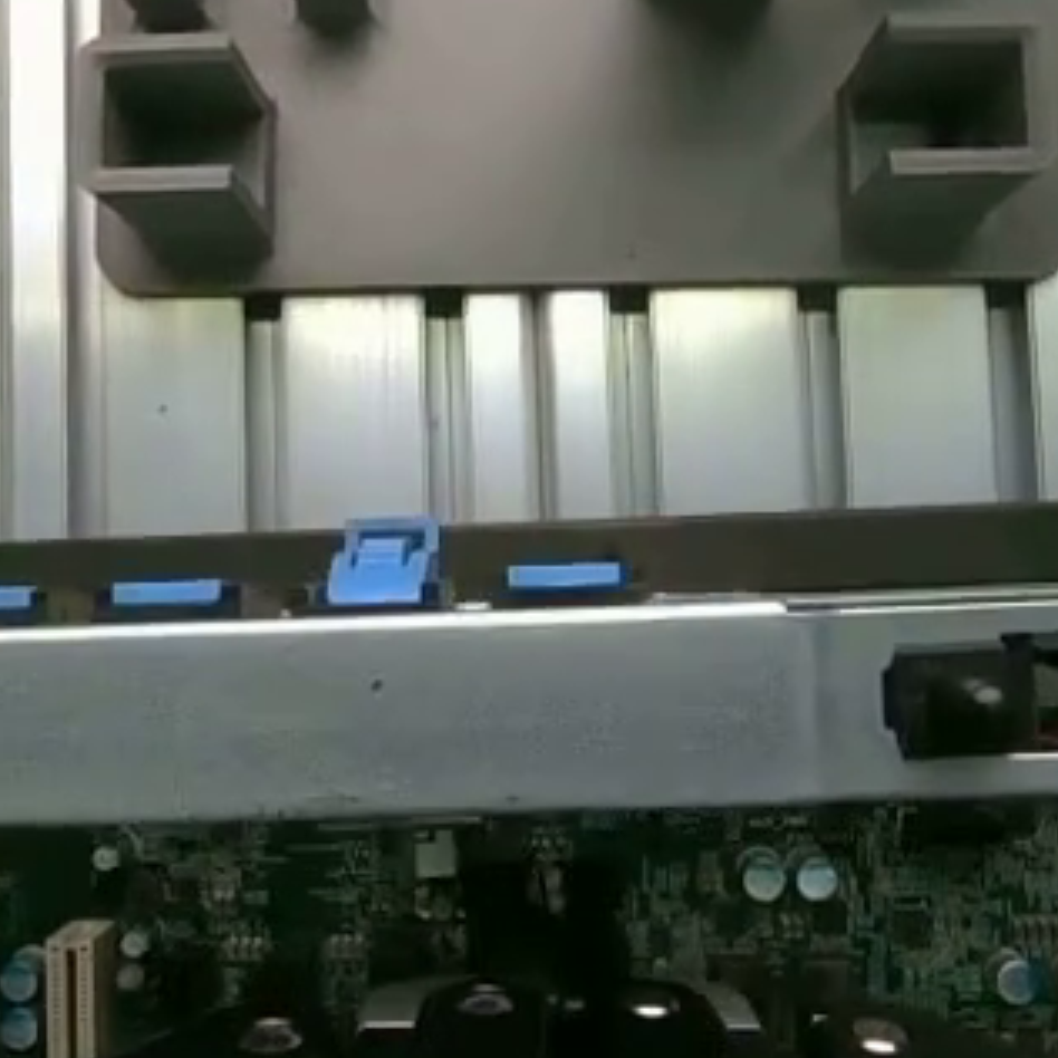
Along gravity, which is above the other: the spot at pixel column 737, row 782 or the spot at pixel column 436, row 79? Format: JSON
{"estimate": "spot at pixel column 737, row 782"}
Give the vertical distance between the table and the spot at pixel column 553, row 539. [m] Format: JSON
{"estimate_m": 0.021}
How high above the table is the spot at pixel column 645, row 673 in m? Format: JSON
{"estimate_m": 0.174}
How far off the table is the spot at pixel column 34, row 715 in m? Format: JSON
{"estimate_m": 0.174}
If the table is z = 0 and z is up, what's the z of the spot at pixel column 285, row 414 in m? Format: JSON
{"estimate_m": 0.000}
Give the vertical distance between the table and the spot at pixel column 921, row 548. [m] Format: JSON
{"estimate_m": 0.020}
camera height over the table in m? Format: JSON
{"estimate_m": 0.287}
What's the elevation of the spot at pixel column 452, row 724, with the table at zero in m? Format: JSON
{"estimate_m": 0.174}
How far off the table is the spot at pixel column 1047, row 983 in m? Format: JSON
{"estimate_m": 0.021}
